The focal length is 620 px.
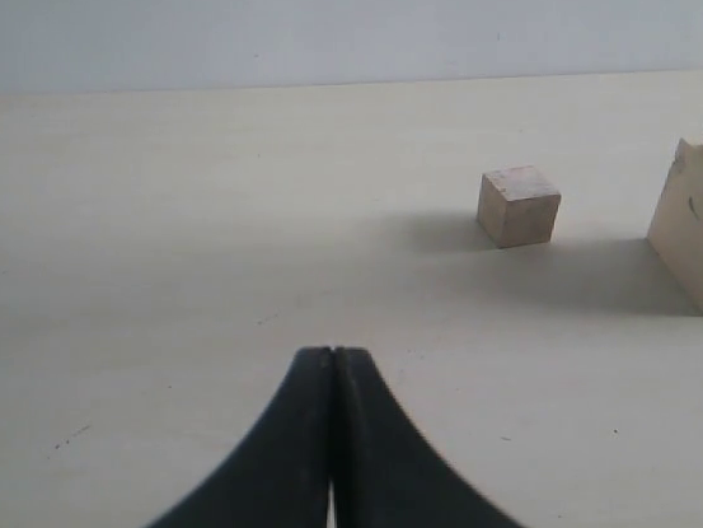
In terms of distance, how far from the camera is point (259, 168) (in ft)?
1.712

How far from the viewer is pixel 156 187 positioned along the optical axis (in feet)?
1.633

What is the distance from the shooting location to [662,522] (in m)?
0.289

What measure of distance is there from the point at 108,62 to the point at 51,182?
0.181m

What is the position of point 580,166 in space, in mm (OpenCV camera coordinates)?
(191, -82, 529)

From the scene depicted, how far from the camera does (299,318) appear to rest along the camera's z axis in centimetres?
38.3

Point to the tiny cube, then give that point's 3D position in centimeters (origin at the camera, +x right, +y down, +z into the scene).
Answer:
(519, 202), at (11.1, -4.1, 41.8)

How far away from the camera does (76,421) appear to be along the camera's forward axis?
0.324 metres

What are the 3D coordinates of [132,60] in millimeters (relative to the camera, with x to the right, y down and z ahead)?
(-222, -206, 621)

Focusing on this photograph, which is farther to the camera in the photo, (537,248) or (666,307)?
(537,248)

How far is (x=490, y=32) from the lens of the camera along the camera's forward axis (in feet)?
2.108

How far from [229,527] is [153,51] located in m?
0.631

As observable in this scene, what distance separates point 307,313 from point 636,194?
0.285 m

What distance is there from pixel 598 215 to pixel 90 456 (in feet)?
1.225

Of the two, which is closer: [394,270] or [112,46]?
[394,270]

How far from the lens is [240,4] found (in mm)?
596

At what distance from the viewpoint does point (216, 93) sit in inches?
25.18
